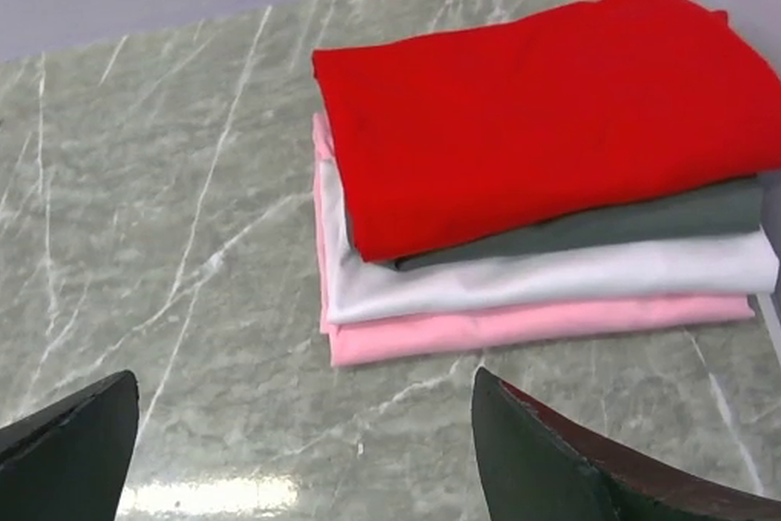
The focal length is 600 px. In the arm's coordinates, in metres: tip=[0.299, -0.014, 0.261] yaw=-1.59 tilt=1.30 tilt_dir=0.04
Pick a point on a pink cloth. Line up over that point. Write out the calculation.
Pink cloth: at (366, 342)
Going straight down, the gripper lands at: (405, 504)
Gap right in the picture ≈ -0.018 m
Gap up in the picture ≈ 0.102 m
Picture right, in the arm's axes = (cos(yaw), sin(yaw)) = (cos(-1.59), sin(-1.59)) = (-0.019, -1.000)
Picture up, in the arm's axes = (-sin(yaw), cos(yaw)) = (1.000, -0.019)
Move = gap right × picture right + gap up × picture up = -0.018 × (-0.019, -1.000) + 0.102 × (1.000, -0.019) = (0.102, 0.016) m
New position = tip + move = (0.299, -0.014) + (0.102, 0.016) = (0.401, 0.002) m
Length of the move = √(0.102² + 0.016²) = 0.103 m
Lined up before the move (within 0.02 m)? 0.103 ≥ 0.02, so no
